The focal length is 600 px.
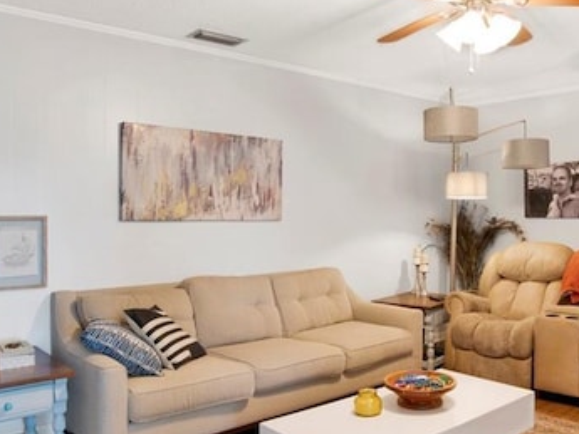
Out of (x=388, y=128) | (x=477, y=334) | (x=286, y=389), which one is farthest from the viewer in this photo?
(x=388, y=128)

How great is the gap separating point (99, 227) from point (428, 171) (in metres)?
3.21

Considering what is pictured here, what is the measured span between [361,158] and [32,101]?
2.59m

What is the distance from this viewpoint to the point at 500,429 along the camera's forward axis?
8.79 ft

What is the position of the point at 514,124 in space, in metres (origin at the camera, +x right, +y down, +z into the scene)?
(2.12, -0.87, 5.47)

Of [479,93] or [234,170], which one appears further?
[479,93]

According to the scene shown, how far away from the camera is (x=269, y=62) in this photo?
4539 millimetres

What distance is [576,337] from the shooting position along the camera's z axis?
12.5 feet

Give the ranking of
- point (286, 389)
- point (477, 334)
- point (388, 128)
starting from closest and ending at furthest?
1. point (286, 389)
2. point (477, 334)
3. point (388, 128)

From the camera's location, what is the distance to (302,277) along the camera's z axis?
449cm

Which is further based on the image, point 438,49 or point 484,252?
point 484,252

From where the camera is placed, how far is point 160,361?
10.6 feet

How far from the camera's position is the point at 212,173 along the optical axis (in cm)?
426

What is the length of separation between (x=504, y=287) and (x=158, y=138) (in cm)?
288

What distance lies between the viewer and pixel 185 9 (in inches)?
137

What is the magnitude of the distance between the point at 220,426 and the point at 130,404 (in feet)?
1.80

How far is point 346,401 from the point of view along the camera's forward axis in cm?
286

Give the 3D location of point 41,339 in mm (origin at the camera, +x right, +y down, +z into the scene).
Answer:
(-1379, 691, 3619)

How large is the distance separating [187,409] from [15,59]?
2.13m

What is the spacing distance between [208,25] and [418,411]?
2.56m

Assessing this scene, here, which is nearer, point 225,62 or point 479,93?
point 225,62

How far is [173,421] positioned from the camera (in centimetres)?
310

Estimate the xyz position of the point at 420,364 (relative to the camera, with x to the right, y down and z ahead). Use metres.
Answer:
(0.95, 1.07, 4.28)
